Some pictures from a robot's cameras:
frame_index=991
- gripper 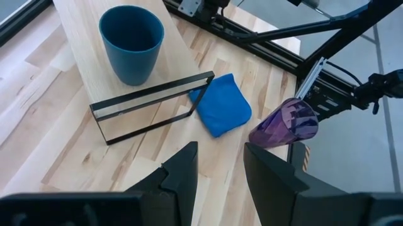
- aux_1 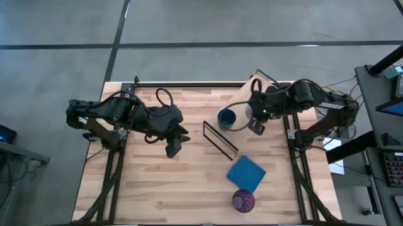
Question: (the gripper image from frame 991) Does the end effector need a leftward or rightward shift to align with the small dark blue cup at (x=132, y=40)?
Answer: Left.

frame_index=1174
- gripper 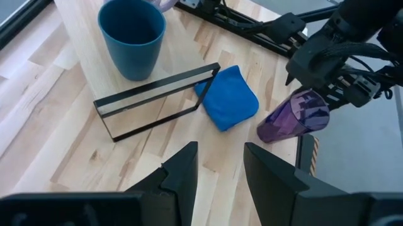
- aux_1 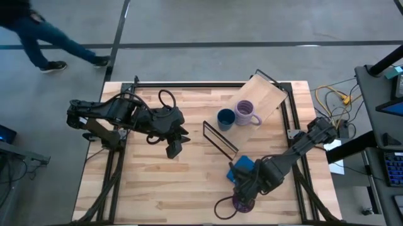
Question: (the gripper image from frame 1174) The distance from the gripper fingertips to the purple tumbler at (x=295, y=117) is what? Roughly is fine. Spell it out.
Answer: Thirty-three centimetres.

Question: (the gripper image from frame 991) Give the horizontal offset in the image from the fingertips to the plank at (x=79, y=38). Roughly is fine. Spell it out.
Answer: Left: twenty-two centimetres.

